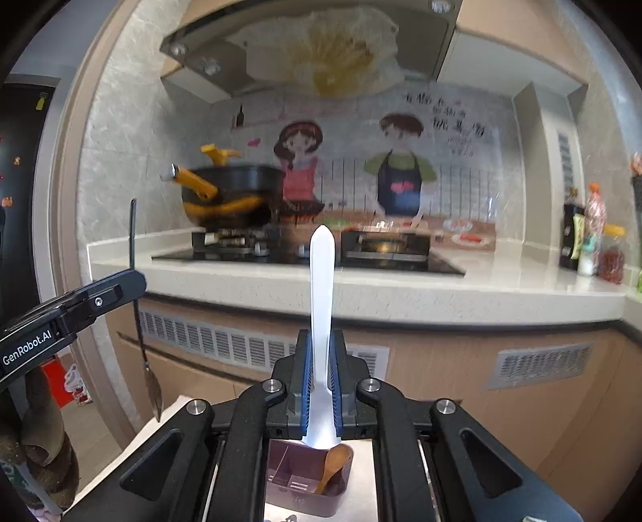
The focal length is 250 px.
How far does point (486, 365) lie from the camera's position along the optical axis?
0.319 m

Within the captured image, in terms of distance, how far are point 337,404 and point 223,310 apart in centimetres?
37.7

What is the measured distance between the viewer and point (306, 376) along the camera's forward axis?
0.086m

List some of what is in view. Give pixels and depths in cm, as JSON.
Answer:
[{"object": "white utensil", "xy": [322, 321], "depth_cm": 11.6}, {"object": "wooden spoon", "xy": [332, 465], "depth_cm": 25.9}, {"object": "wall poster", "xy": [401, 160], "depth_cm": 78.8}]

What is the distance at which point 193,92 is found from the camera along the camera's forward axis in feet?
2.451

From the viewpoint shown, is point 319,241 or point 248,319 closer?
point 319,241

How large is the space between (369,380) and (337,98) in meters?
1.001

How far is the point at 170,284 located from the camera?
39.8 centimetres

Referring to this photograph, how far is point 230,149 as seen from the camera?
92.1 cm

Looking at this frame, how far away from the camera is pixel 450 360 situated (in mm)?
333

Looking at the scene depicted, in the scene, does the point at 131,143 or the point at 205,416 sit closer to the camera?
the point at 205,416

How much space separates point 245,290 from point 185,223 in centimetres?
74.3

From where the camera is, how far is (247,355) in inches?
16.35

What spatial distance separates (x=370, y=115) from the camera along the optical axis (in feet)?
2.537

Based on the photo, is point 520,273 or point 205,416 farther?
point 520,273

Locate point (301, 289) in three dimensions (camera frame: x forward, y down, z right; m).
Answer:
(0.340, 0.023, -0.024)

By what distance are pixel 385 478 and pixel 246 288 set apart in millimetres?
343

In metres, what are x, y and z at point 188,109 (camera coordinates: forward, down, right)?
(0.764, -0.689, -0.553)
